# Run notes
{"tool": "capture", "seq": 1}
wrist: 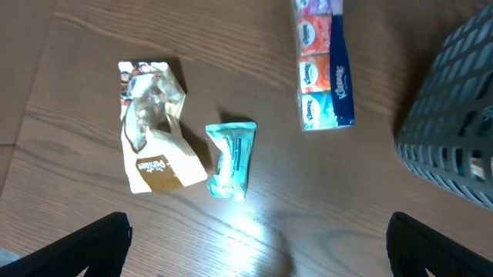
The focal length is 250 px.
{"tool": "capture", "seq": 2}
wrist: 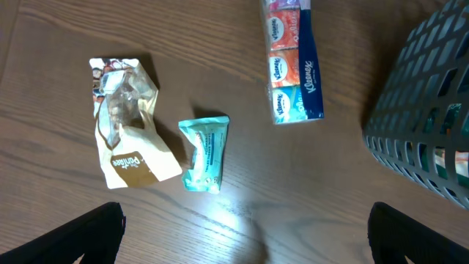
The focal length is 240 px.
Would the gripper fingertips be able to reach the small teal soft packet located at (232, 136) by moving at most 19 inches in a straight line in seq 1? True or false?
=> true
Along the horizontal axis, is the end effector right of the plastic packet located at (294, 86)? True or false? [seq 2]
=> false
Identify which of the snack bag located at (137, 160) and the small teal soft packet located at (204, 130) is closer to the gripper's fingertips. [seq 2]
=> the small teal soft packet
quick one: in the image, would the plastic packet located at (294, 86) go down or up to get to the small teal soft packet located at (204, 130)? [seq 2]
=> down
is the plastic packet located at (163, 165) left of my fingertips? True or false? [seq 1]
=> true
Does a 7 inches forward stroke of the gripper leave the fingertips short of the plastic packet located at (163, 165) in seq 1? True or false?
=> true
